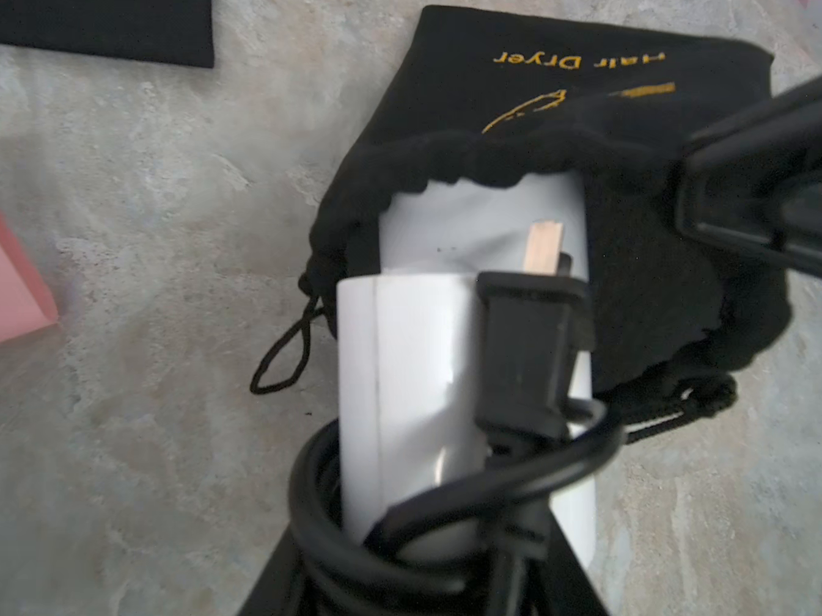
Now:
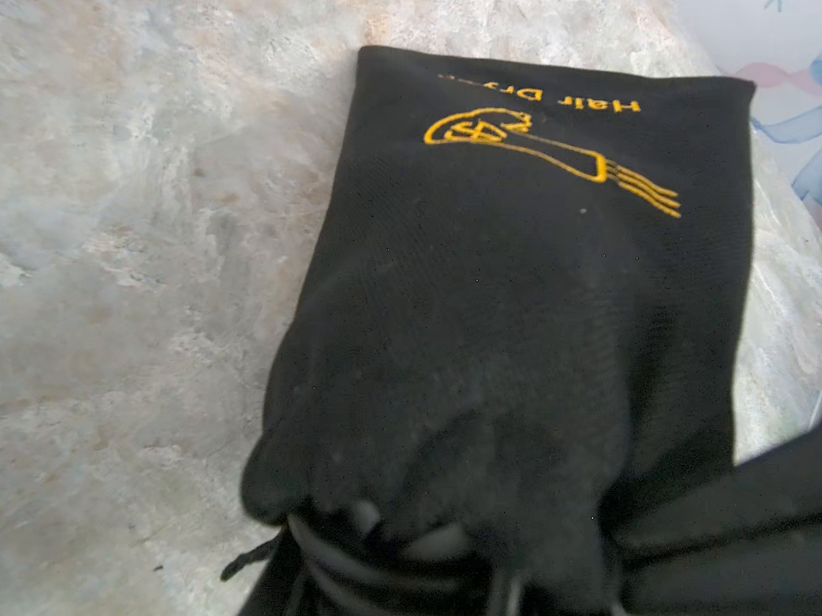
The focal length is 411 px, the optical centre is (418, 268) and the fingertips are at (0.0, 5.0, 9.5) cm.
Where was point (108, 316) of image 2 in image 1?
[296, 223]
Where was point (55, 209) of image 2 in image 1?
[272, 144]
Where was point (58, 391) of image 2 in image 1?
[259, 268]
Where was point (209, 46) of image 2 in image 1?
[384, 42]
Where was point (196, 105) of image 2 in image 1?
[370, 84]
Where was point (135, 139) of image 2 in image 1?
[327, 103]
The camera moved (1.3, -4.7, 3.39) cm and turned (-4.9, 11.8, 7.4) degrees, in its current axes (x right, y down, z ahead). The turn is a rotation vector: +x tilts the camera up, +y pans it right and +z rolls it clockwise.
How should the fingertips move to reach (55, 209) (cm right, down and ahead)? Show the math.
Match in image 1: (272, 144)
Lens distortion: small, but non-square pixels can throw off triangulation
Depth ≈ 16.9 cm
Right of the camera = (x - centre x) · depth / focal length = (55 - 418) · 16.9 / 411 = -14.9 cm
Down from the camera = (y - centre y) · depth / focal length = (209 - 268) · 16.9 / 411 = -2.4 cm
Offset = (right, down, depth) - fingertips = (-14.9, -2.4, 16.9) - (0.0, 5.0, 9.5) = (-14.9, -7.4, 7.4) cm
Is that point where the fingertips would close? no
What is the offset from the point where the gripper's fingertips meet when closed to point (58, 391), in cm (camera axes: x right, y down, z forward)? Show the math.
Match in image 1: (259, 268)
Lens distortion: small
Corrected for the turn = (259, 268) rotated by (4.9, -11.8, -7.4) degrees = (151, 260)
Shift in y = 260 - 391 = -131 px
Pixels from centre = 260 - 268 = -8 px
Depth = (focal length · move down - pixels from centre · move ahead) / shift = (411 · (-4.7) - (-8) · 3.39) / (-131) = (-1931.7 - (-27.12)) / (-131) = -1904.58 / (-131) = 14.5 cm
Right of the camera ≈ -12.7 cm
Down from the camera ≈ 4.0 cm
Offset = (right, down, depth) - fingertips = (-12.7, 4.0, 14.5) - (0.0, 5.0, 9.5) = (-12.7, -1.0, 5.0) cm
Is that point where the fingertips would close? no
